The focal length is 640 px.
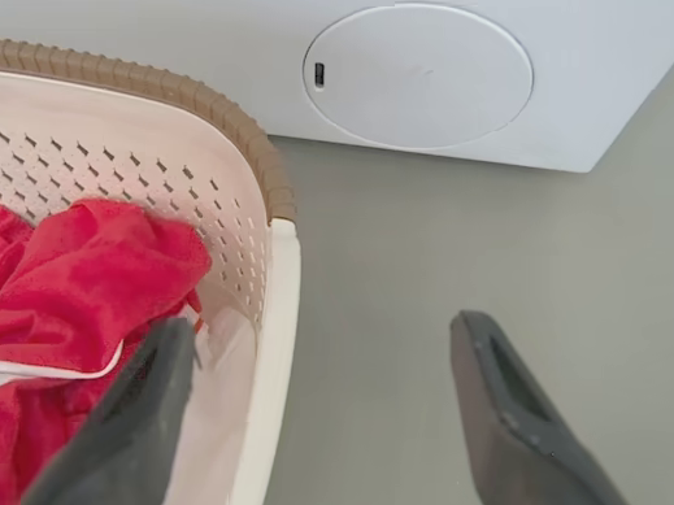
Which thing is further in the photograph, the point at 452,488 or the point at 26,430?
the point at 452,488

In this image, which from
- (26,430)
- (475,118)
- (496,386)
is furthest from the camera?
(475,118)

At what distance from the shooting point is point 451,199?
0.378 metres

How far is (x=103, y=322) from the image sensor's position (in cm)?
25.1

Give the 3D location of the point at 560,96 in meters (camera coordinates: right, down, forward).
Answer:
(0.097, -0.067, 0.276)

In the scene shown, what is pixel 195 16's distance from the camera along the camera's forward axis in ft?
0.834

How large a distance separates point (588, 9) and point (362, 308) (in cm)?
19.0

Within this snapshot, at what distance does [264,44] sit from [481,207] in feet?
0.563

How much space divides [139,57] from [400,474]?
23.9 cm

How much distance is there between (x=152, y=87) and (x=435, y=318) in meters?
0.200

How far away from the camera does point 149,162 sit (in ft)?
0.866

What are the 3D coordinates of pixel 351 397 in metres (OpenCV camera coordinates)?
(0.007, 0.076, 0.337)

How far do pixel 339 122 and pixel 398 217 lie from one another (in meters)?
0.081

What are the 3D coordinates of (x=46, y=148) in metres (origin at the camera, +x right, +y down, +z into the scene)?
(-0.125, -0.044, 0.266)

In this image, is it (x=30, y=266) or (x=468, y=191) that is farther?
(x=468, y=191)

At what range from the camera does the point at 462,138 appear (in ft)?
1.033

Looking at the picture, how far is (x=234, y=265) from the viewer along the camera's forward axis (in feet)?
0.919

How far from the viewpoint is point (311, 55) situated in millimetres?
269

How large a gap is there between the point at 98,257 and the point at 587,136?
0.228 m

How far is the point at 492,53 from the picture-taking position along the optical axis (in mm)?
255

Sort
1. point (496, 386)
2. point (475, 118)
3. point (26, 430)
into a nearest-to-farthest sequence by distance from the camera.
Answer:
point (496, 386) < point (26, 430) < point (475, 118)

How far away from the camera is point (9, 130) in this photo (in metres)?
0.259
